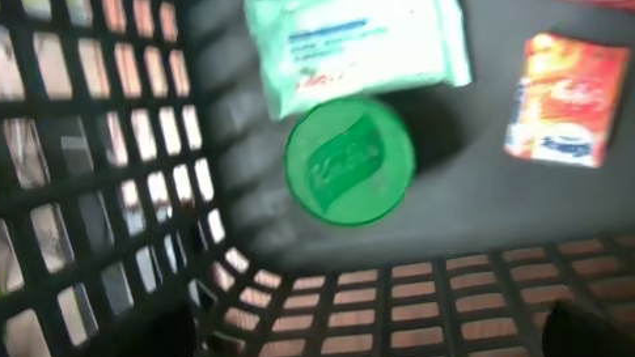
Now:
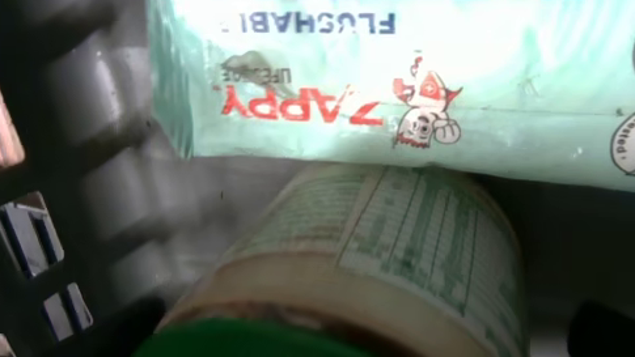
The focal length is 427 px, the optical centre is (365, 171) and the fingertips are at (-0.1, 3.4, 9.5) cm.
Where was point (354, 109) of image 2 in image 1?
[337, 77]
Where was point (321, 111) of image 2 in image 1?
[327, 80]
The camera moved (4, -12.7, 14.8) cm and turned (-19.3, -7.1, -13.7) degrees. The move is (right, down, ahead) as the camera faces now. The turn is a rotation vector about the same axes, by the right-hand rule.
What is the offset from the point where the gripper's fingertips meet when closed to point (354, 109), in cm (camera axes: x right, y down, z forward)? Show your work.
Same point in image 1: (337, 77)
Lens distortion: small
Corrected for the turn = (337, 77) rotated by (19.3, 7.1, 13.7) degrees = (435, -90)
Shift in y = -90 - 109 = -199 px
Pixels from centre = -90 - 171 = -261 px
Depth = (focal length * move down - pixels from centre * move ahead) / shift = (427 * (-12.7) - (-261) * 14.8) / (-199) = (-5422.9 - (-3862.8)) / (-199) = -1560.1 / (-199) = 7.8 cm
Right of the camera = (x - centre x) * depth / focal length = (354 - 365) * 7.8 / 427 = -0.2 cm
Down from the camera = (y - centre y) * depth / focal length = (109 - 171) * 7.8 / 427 = -1.1 cm
From the fingertips = (right, down, depth) - fingertips = (-0.2, -1.1, 7.8) - (-0.1, 3.4, 9.5) = (-0.1, -4.5, -1.7) cm
Would the fingertips close on that exact spot? no
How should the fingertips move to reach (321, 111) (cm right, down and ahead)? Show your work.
Same point in image 1: (327, 80)
Lens distortion: small
Corrected for the turn = (327, 80) rotated by (19.3, 7.1, 13.7) degrees = (423, -89)
Shift in y = -89 - 111 = -200 px
Pixels from centre = -89 - 171 = -260 px
Depth = (focal length * move down - pixels from centre * move ahead) / shift = (427 * (-12.7) - (-260) * 14.8) / (-200) = (-5422.9 - (-3848)) / (-200) = -1574.9 / (-200) = 7.9 cm
Right of the camera = (x - centre x) * depth / focal length = (321 - 365) * 7.9 / 427 = -0.8 cm
Down from the camera = (y - centre y) * depth / focal length = (111 - 171) * 7.9 / 427 = -1.1 cm
From the fingertips = (right, down, depth) - fingertips = (-0.8, -1.1, 7.9) - (-0.1, 3.4, 9.5) = (-0.7, -4.5, -1.6) cm
Would the fingertips close on that exact spot? no
